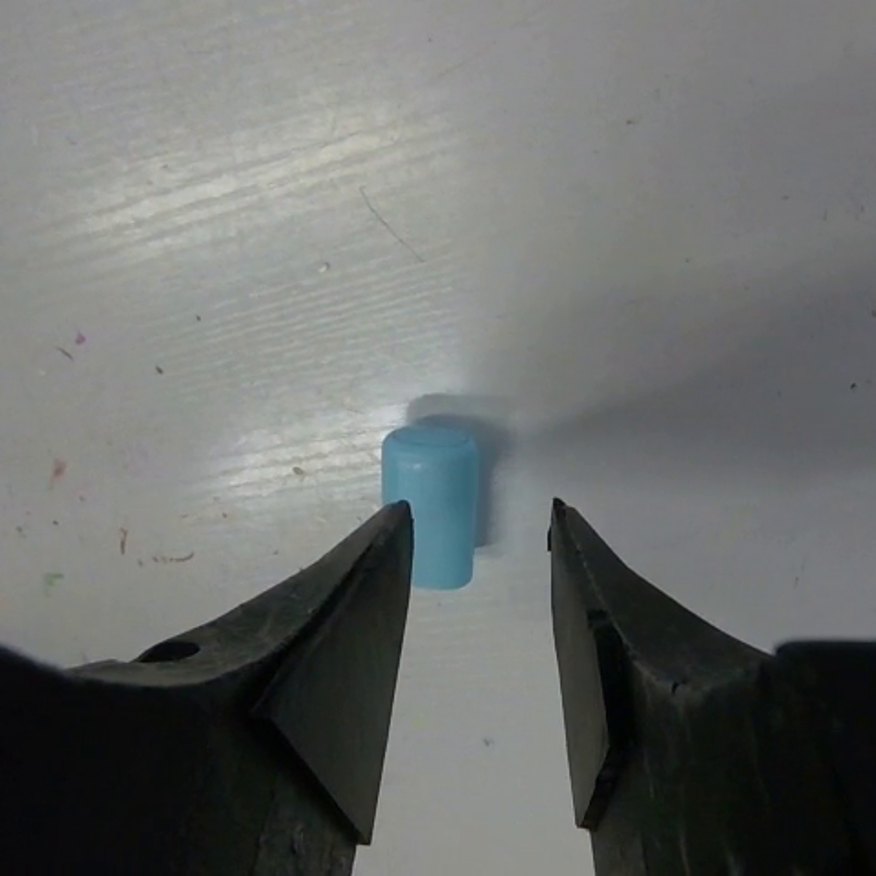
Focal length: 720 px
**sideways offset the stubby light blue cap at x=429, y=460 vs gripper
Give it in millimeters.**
Approximately 13 millimeters left.

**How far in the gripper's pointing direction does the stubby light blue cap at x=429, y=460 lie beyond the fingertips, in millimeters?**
The stubby light blue cap at x=429, y=460 is 24 millimeters ahead.

